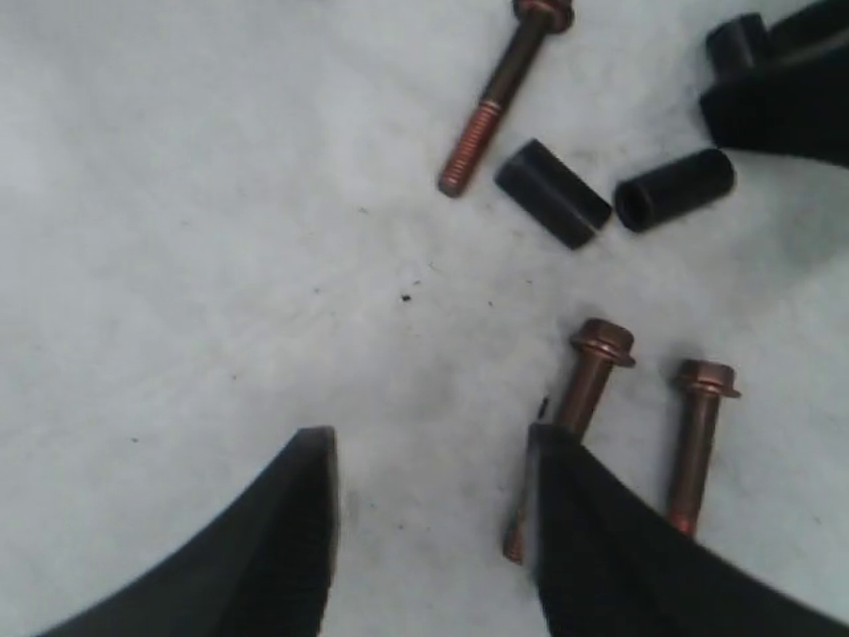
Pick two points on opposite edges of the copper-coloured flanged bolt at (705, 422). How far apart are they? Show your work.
Actual span ≈ 4.7 cm
Opposite edges: (700, 513), (709, 362)
Span in the image = √((709 - 700)² + (513 - 362)²) = 151 px
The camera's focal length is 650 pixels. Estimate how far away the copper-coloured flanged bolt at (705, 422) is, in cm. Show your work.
Depth = focal length · actual span / span in the image = 650 · 4.7 / 151 = 20.2 cm
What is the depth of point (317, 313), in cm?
19.3
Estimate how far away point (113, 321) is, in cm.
18.0
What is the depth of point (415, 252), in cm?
20.2
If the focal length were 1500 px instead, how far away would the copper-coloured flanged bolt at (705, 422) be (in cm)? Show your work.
Depth = focal length · actual span / span in the image = 1500 · 4.7 / 151 = 46.7 cm
